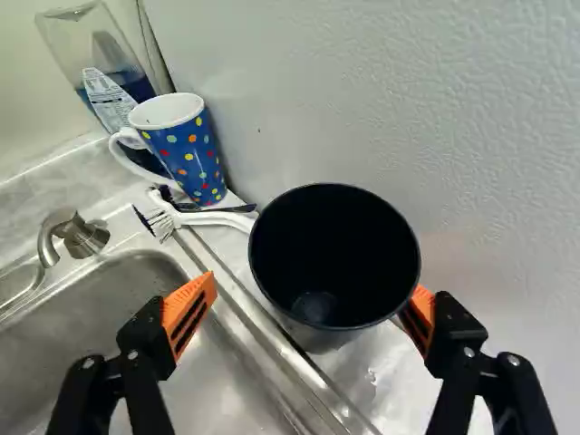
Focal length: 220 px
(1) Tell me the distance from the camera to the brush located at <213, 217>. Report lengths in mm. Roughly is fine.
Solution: It's roughly 314 millimeters from the lens.
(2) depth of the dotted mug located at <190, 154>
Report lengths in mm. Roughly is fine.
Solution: I'd say 277 millimeters.
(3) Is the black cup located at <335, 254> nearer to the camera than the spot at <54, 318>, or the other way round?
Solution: The black cup located at <335, 254> sits closer.
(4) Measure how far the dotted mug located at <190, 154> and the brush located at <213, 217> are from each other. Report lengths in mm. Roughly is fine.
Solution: They're about 90 millimeters apart.
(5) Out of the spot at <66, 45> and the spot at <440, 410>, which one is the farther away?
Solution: The farther one is the spot at <66, 45>.
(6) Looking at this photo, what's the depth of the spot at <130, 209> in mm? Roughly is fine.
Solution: 358 millimeters, roughly.
